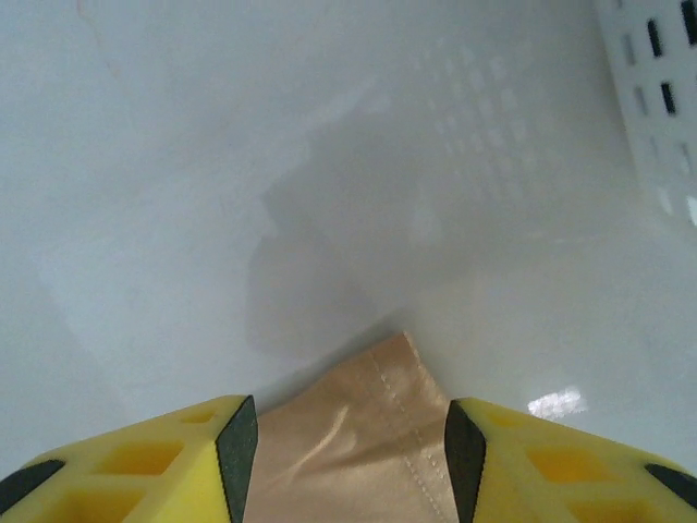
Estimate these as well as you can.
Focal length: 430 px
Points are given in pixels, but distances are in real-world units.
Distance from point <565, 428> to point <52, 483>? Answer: approx 7.9 centimetres
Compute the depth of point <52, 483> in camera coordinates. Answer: Point <52, 483> sits about 5.7 centimetres away.
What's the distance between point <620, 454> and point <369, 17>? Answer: I get 10.4 centimetres.
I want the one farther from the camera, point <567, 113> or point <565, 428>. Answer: That would be point <567, 113>.
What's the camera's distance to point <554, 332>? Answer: Its depth is about 12.1 centimetres.
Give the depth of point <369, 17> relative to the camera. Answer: Depth: 10.4 centimetres.
